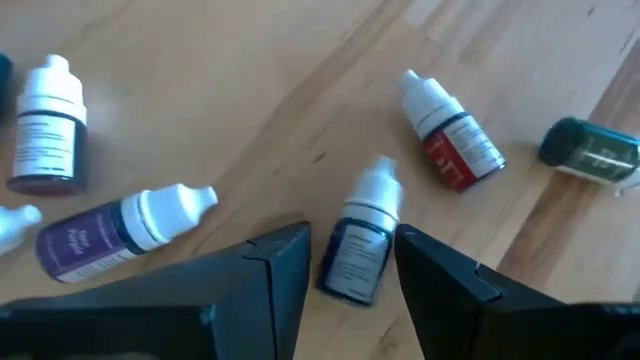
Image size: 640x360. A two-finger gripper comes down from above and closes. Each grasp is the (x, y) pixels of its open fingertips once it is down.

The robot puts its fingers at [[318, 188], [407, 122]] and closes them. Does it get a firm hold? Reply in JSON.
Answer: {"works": false, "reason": "finger_hits_object"}

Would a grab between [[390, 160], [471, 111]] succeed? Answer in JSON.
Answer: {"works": true}

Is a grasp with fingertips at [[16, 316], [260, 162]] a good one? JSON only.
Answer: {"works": true}

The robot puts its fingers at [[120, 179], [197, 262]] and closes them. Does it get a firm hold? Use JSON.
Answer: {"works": true}

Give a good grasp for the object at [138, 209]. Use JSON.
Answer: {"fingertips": [[129, 172], [166, 288]]}

